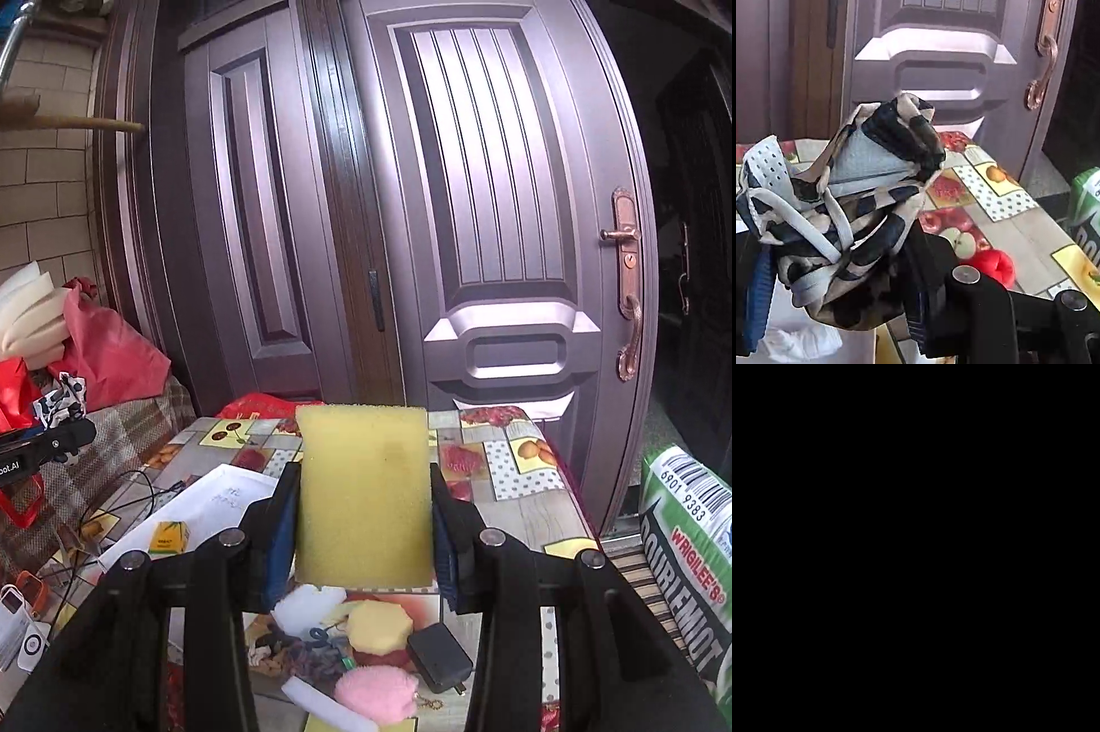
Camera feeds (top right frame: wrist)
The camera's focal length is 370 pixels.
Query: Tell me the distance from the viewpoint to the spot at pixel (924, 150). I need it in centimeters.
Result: 10.3cm
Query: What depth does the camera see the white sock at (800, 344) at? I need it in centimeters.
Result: 34.4cm
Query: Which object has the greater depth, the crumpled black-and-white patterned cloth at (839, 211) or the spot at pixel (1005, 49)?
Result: the spot at pixel (1005, 49)
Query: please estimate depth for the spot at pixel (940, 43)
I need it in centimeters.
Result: 96.4cm
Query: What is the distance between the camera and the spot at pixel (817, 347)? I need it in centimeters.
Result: 34.5cm
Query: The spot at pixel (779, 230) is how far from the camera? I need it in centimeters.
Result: 8.7cm
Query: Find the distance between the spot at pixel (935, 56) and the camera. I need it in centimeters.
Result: 98.1cm
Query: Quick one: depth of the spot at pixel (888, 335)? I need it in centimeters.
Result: 41.7cm
